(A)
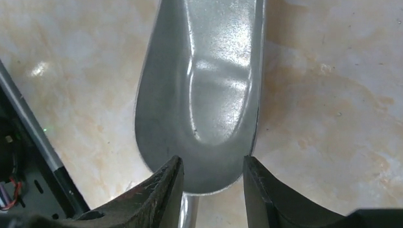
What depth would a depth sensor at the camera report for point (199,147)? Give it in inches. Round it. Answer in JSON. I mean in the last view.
{"answer_in": 8}
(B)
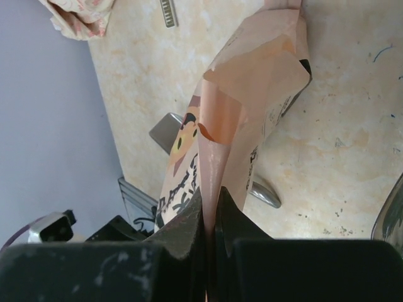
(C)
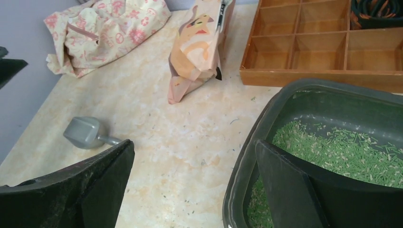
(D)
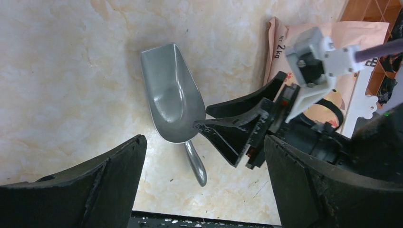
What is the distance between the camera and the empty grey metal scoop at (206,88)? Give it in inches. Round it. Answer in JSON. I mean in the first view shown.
{"answer_in": 8}
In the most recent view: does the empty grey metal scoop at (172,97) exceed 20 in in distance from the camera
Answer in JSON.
{"answer": false}
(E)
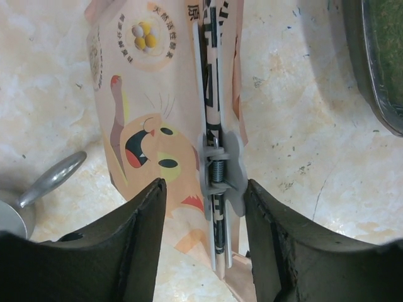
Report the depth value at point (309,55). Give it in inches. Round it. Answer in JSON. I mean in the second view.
{"answer_in": 11}
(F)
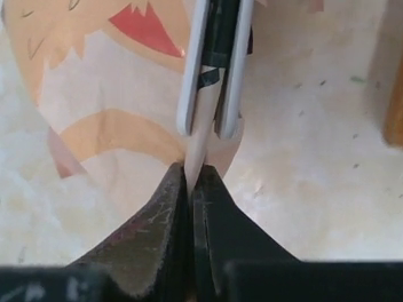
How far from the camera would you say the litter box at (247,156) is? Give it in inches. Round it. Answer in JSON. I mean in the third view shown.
{"answer_in": 10}
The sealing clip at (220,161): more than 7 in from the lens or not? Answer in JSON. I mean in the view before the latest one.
{"answer": false}
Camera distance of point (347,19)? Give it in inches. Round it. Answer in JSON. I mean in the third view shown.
{"answer_in": 14}
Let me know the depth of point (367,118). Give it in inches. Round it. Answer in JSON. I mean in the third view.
{"answer_in": 12}
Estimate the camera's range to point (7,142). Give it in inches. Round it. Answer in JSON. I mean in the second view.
{"answer_in": 27}
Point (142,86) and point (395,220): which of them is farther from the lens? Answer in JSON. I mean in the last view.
{"answer": "point (395,220)"}
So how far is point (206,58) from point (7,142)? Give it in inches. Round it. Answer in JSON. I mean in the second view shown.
{"answer_in": 23}
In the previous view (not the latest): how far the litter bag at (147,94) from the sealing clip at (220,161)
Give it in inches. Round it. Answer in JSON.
{"answer_in": 3}
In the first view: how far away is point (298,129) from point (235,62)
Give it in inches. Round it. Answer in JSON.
{"answer_in": 2}
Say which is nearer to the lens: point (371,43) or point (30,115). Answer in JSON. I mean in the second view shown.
{"answer": "point (371,43)"}
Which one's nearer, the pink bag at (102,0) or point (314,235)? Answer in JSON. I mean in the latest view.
{"answer": "pink bag at (102,0)"}
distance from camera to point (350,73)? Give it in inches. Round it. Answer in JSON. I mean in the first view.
{"answer_in": 6}
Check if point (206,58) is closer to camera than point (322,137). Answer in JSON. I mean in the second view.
{"answer": false}
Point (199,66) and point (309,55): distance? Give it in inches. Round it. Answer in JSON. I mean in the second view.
{"answer_in": 7}
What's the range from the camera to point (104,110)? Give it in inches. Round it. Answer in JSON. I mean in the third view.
{"answer_in": 22}
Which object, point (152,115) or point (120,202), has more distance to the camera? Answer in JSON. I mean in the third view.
{"answer": "point (152,115)"}
